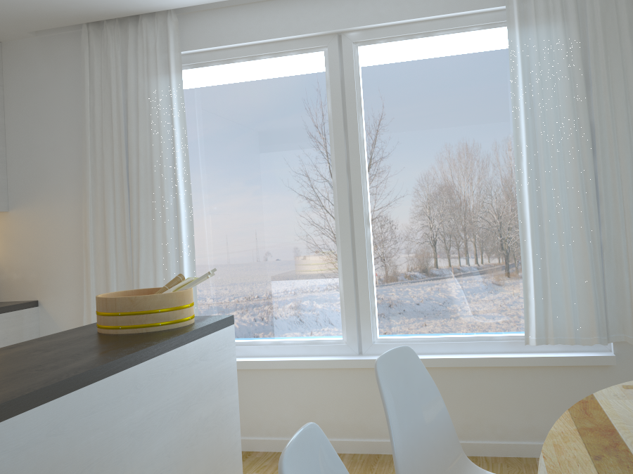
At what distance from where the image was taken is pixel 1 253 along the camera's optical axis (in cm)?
423

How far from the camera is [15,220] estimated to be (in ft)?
13.8

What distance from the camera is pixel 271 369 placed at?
12.3 ft

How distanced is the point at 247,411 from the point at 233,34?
2296 mm

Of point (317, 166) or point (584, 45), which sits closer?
point (584, 45)

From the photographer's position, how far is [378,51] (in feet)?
11.9

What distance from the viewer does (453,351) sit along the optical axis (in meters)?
3.54

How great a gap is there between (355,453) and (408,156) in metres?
1.74

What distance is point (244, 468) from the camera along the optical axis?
352 centimetres

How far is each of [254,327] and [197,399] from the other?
155 cm

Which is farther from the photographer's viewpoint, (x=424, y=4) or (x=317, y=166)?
(x=317, y=166)

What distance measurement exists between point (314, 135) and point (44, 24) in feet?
6.10

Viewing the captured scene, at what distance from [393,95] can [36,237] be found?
2504 millimetres

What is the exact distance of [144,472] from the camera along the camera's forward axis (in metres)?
1.96

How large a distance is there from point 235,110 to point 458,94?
1.37m

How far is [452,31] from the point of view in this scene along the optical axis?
3511 mm

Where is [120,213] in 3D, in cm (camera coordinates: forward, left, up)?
(392, 123, 15)

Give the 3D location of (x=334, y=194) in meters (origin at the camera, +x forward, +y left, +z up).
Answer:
(3.71, -0.11, 0.25)

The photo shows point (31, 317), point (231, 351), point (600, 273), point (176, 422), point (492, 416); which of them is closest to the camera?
point (176, 422)

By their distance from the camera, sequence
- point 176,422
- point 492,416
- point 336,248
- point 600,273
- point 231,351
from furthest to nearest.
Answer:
point 336,248 > point 492,416 > point 600,273 > point 231,351 > point 176,422

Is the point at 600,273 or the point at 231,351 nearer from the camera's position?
the point at 231,351

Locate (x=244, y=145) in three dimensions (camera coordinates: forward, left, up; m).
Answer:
(3.87, 0.45, 0.57)

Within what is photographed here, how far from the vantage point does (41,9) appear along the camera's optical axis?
365cm
